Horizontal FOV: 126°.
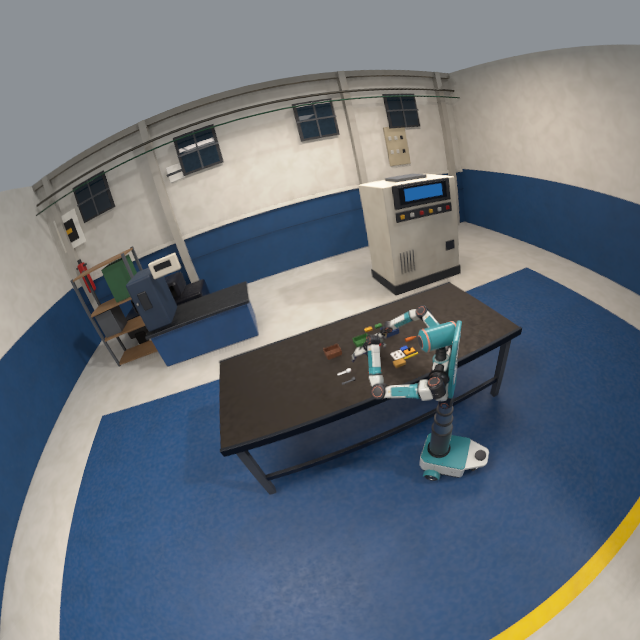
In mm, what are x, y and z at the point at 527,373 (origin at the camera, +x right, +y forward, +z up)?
(2341, 2669, -603)

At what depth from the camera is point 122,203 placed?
16.372ft

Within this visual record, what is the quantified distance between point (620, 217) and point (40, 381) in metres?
10.880

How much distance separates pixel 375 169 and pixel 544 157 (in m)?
3.960

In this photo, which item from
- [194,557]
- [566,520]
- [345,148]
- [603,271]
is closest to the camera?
[566,520]

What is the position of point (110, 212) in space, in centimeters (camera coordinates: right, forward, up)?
(-463.9, 497.6, 238.0)

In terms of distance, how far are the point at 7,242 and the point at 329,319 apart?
6491 mm

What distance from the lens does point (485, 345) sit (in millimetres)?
2069

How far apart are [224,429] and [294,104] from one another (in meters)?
6.183

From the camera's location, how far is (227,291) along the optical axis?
15.506 feet

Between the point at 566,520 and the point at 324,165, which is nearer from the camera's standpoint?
the point at 566,520

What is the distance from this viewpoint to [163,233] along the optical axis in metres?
5.605

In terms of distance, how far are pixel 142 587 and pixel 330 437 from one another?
2422 millimetres

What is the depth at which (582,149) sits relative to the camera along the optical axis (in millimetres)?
3120

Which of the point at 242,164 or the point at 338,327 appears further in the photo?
the point at 242,164

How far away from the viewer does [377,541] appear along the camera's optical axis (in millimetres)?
1726

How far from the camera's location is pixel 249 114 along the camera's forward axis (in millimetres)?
4946

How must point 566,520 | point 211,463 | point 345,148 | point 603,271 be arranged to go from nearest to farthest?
point 566,520 < point 211,463 < point 603,271 < point 345,148

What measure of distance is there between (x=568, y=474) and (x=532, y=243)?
5.678 metres

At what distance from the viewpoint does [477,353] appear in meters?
2.044

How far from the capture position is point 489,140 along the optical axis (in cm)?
529.6

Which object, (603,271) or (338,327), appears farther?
(603,271)

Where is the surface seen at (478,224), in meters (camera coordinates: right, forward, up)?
(4.445, 7.036, 2.678)
